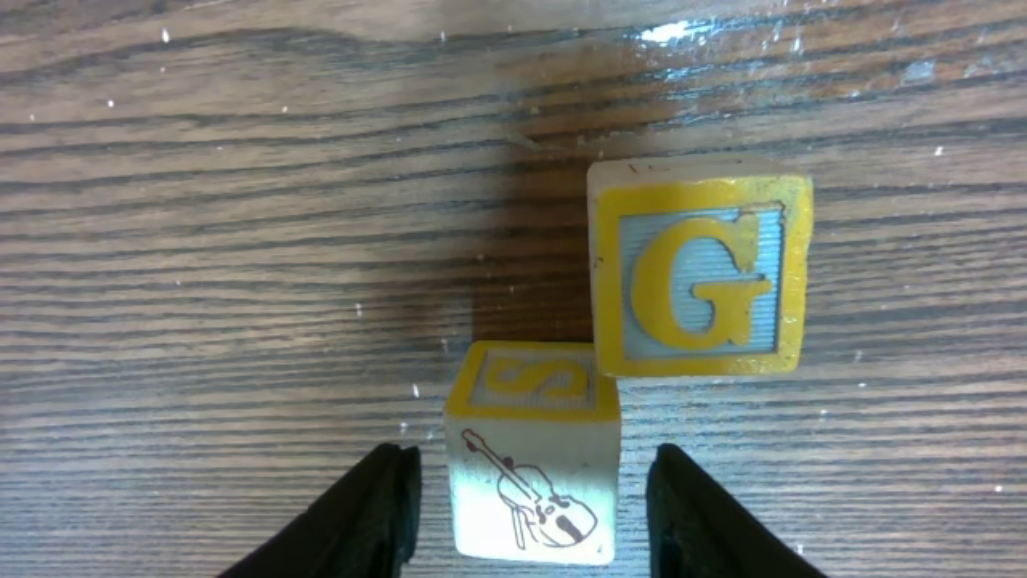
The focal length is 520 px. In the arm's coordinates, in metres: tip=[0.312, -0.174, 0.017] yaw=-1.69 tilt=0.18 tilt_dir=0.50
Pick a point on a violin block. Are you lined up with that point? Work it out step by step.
Violin block: at (533, 407)
Going straight down, the gripper lands at: (511, 474)
Offset right in the picture ≈ 0.003 m
Offset up in the picture ≈ 0.015 m
Picture right, in the arm's axes = (cos(yaw), sin(yaw)) = (cos(-1.69), sin(-1.69)) = (-0.119, -0.993)
Picture up, in the arm's axes = (-sin(yaw), cos(yaw)) = (0.993, -0.119)
Move = offset right × picture right + offset up × picture up = 0.003 × (-0.119, -0.993) + 0.015 × (0.993, -0.119) = (0.015, -0.005) m
Target = tip + move = (0.312, -0.174) + (0.015, -0.005) = (0.327, -0.179) m
Distance to move = √(0.015² + (-0.005)²) = 0.016 m
Lined up (within 0.02 m)? 0.016 < 0.02, so yes
